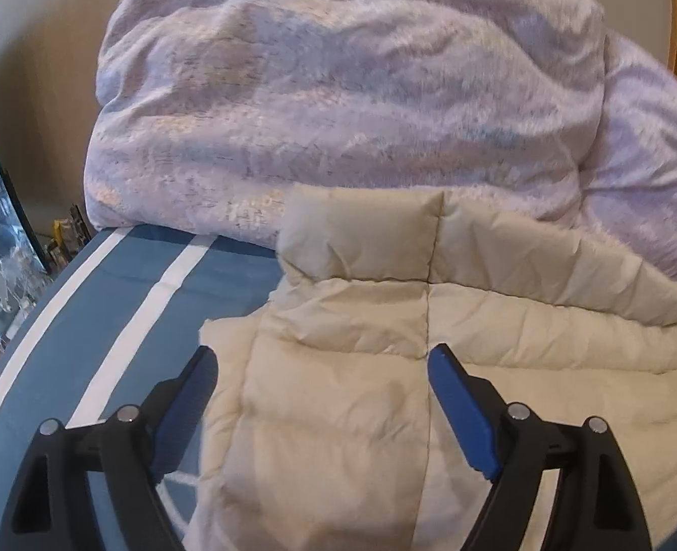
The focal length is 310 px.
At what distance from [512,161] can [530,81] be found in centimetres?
8.2

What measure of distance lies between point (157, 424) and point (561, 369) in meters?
0.18

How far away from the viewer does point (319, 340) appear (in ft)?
0.48

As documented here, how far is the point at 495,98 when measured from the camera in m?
0.21

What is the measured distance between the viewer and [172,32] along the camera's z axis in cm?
21.4

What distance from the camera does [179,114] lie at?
259 mm

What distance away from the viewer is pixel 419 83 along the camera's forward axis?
0.713ft

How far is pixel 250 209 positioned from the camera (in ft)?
0.93

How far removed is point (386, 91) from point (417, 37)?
59 mm

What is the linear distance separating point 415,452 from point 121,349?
9.61 inches

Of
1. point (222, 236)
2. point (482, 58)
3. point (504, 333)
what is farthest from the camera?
point (222, 236)

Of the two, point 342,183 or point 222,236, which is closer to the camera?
point 342,183

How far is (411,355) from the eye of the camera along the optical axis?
140 millimetres

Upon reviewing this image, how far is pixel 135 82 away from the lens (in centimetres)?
24.5

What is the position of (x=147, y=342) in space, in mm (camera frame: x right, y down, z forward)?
(-162, 58, 225)

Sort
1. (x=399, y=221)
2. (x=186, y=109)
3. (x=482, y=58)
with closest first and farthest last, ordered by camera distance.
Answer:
(x=399, y=221), (x=482, y=58), (x=186, y=109)

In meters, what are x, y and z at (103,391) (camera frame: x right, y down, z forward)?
(-0.189, 0.096, 0.186)

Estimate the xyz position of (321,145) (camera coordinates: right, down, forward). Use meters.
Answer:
(-0.015, -0.114, 0.256)

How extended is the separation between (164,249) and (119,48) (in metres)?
0.28

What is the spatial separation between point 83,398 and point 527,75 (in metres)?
0.48

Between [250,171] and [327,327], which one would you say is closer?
[327,327]

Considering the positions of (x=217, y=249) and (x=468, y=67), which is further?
(x=217, y=249)

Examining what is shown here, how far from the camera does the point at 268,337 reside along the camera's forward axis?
0.521 feet
